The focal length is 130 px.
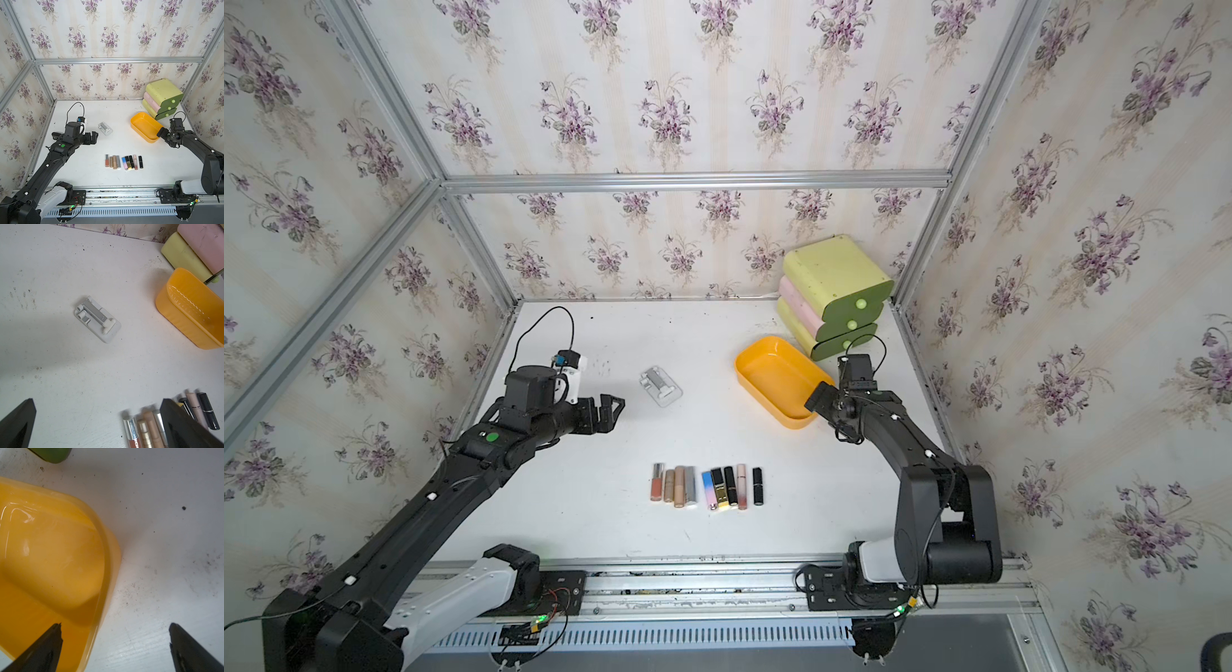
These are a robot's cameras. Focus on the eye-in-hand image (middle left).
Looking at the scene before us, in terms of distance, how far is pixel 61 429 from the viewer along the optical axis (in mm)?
217

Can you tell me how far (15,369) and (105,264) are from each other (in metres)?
0.35

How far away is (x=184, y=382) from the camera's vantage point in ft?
1.14

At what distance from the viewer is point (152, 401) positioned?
11.70 inches

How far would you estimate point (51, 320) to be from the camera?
272 mm

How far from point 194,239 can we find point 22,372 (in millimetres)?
579

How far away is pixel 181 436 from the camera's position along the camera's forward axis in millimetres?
78

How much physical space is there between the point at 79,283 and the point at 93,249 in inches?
5.45

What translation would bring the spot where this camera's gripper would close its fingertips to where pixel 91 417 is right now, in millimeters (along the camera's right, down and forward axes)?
(-33, 98, 146)

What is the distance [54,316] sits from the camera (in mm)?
276

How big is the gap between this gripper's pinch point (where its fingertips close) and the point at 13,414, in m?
0.06

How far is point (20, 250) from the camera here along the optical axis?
0.976 feet

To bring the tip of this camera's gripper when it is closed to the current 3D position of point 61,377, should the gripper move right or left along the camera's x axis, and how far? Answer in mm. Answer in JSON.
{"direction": "left", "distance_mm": 94}

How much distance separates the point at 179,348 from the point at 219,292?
38.5 centimetres

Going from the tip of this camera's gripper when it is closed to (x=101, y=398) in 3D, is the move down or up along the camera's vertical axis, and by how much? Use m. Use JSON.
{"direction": "down", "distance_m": 0.071}

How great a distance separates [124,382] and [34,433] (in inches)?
7.31

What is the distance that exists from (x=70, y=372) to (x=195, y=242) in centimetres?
51.5

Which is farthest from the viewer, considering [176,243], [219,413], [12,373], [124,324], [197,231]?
[176,243]

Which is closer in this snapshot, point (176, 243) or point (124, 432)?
point (124, 432)

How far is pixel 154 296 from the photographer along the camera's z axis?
41.9 cm

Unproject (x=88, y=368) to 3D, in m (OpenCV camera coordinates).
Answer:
(-0.052, 0.065, 0.267)

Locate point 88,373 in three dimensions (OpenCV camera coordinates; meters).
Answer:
(-0.050, 0.074, 0.265)

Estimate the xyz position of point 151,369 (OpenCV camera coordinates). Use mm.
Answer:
(98, 78, 323)

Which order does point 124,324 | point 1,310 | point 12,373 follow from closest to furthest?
1. point 12,373
2. point 1,310
3. point 124,324

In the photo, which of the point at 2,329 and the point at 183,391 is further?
the point at 183,391

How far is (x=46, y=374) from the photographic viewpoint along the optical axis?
0.23 meters

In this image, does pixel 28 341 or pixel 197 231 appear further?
pixel 197 231
